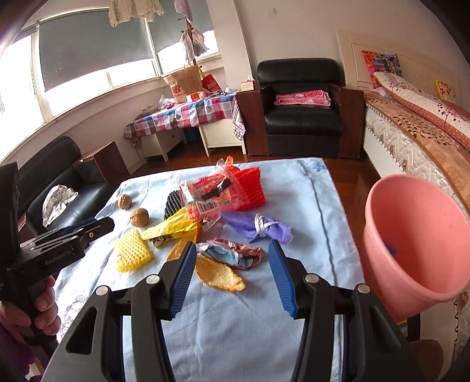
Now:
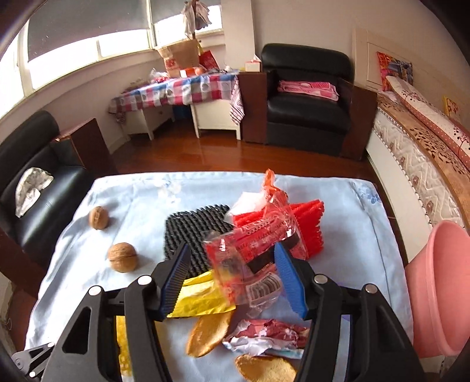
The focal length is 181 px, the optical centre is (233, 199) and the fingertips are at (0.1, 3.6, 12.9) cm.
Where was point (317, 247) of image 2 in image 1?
[259, 198]
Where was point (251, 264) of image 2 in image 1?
[203, 196]
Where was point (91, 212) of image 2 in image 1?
[119, 198]
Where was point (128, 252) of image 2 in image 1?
[142, 211]
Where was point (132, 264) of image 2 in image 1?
[145, 219]
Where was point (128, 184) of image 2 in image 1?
[145, 180]
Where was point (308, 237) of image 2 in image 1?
[249, 192]
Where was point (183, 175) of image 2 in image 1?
[182, 170]
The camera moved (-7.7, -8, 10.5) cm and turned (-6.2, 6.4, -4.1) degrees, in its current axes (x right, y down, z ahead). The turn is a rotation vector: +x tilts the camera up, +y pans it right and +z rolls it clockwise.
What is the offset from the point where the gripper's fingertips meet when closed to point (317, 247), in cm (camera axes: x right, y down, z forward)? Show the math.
In image 1: (259, 198)
Lens distortion: too large to triangulate
Depth by eye: about 17.0 cm
Right of the camera: about 8.7 cm
Down from the camera: about 4.9 cm
Offset = (right, down, depth) - fingertips = (8.7, 4.9, 17.0) - (0.1, 3.6, 12.9) = (8.6, 1.3, 4.1) cm
Between the fingers? no
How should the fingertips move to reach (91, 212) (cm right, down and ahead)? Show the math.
In image 1: (119, 198)
Lens distortion: too large to triangulate
Depth by eye: about 21.3 cm
Right of the camera: about -21.8 cm
Down from the camera: about 2.0 cm
Offset = (right, down, depth) - fingertips = (-21.8, 2.0, 21.3) - (0.1, 3.6, 12.9) = (-21.9, -1.6, 8.4) cm
Between the fingers? no
